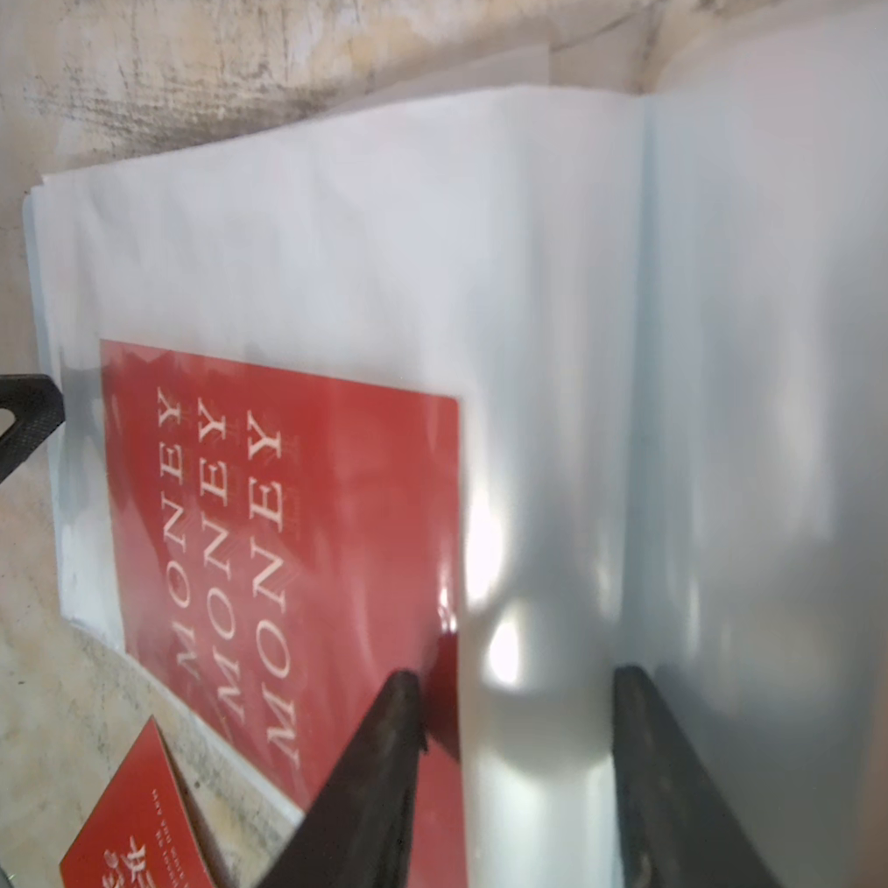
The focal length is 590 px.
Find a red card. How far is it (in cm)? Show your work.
Pixel: (278, 478)
Edges: (280, 370), (287, 794)
Span in the image = sqrt((287 - 280)^2 + (794 - 370)^2) = 424 px
True span: about 8.5 cm
Distance from the camera = focal length * true span / span in the image = 590 * 8.5 / 424 = 11.8 cm
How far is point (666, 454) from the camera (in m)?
0.089
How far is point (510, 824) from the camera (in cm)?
9.2
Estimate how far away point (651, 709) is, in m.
0.083
